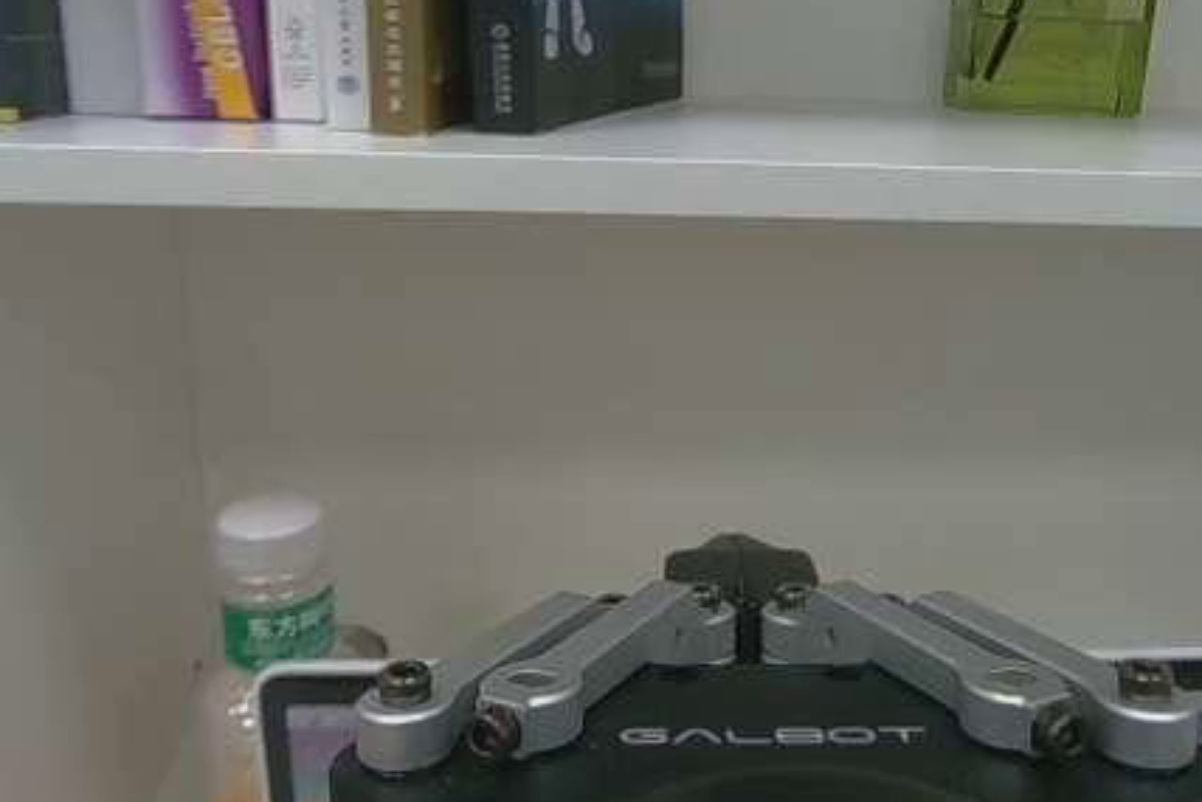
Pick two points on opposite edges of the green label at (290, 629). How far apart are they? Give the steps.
Actual size ≈ 3.8 cm
Edges: (226, 641), (334, 622)
Size in pixels = √((334 - 226)² + (641 - 622)²) = 110 px
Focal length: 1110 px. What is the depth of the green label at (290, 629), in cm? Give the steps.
Depth = focal length · actual size / size in pixels = 1110 · 3.8 / 110 = 38.3 cm
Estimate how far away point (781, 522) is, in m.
0.640
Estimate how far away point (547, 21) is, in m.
0.389
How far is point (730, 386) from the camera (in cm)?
61.4
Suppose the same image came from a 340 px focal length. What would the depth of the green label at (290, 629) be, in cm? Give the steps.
Depth = focal length · actual size / size in pixels = 340 · 3.8 / 110 = 11.7 cm
